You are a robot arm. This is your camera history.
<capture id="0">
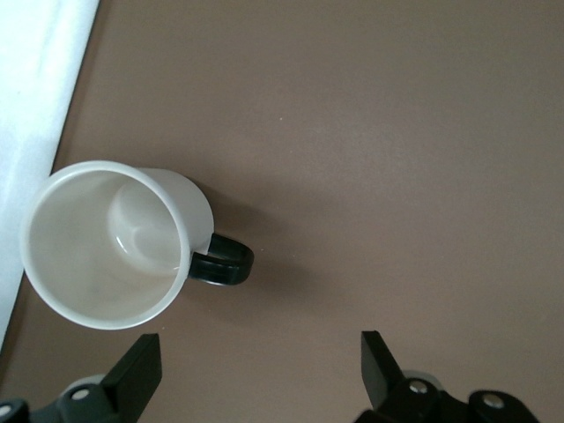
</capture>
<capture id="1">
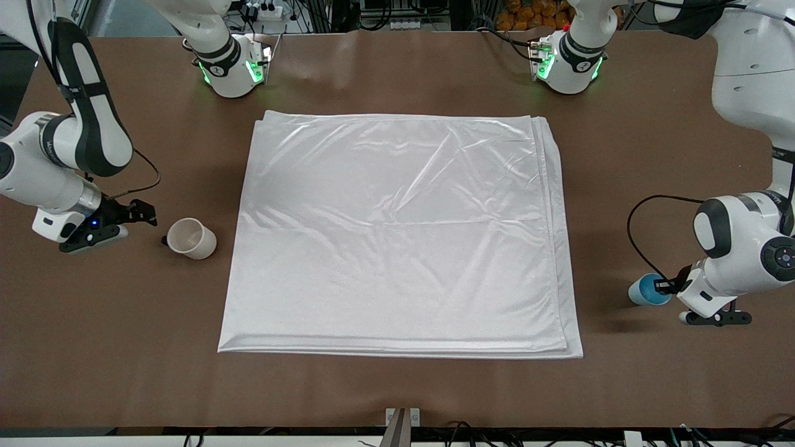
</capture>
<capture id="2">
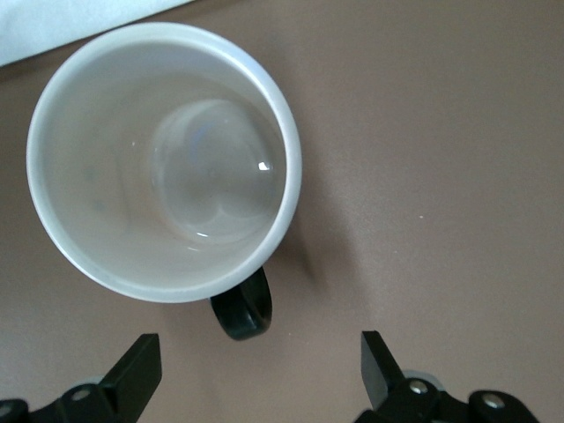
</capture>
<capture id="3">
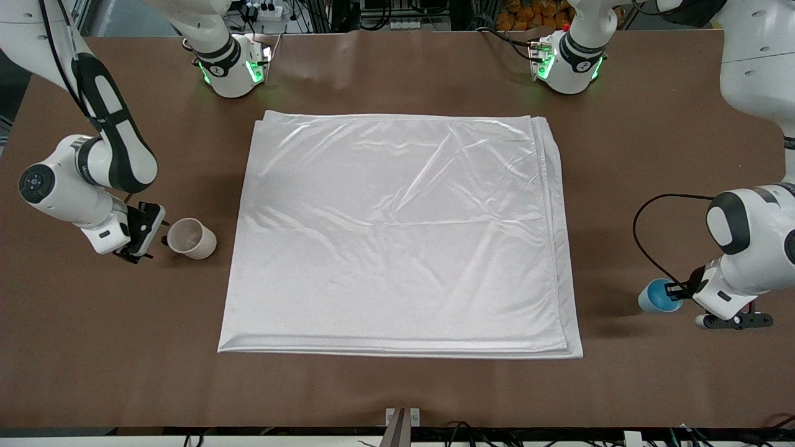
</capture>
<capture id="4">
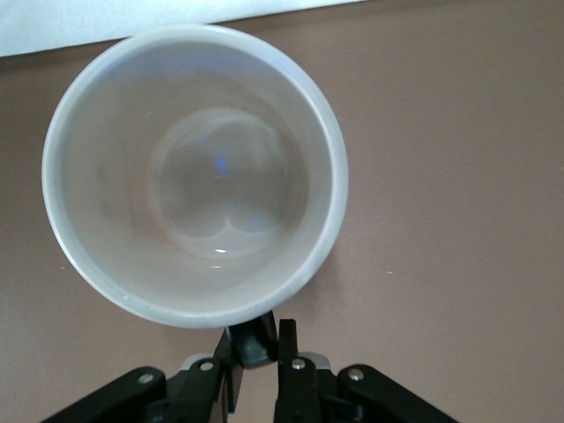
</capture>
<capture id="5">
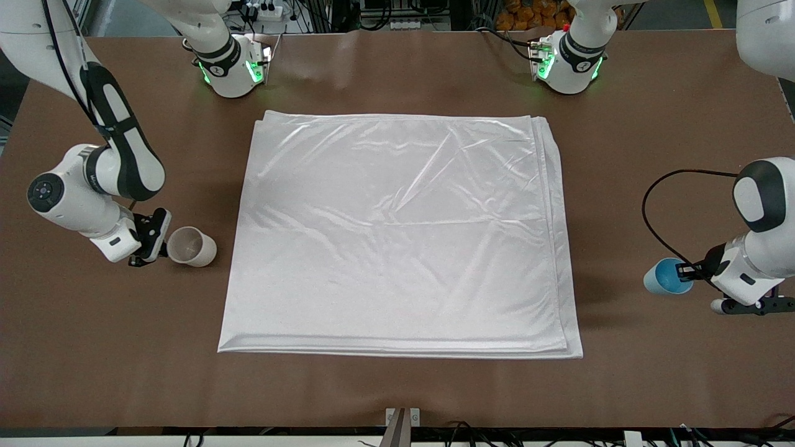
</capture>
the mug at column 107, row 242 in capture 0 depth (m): 0.265
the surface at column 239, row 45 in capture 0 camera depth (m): 0.253
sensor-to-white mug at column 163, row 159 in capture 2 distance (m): 0.201
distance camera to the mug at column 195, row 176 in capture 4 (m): 0.181
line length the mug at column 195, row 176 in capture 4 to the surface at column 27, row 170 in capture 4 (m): 0.102
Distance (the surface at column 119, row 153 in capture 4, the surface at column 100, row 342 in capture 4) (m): 0.126
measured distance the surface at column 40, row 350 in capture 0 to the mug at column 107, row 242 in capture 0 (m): 0.117
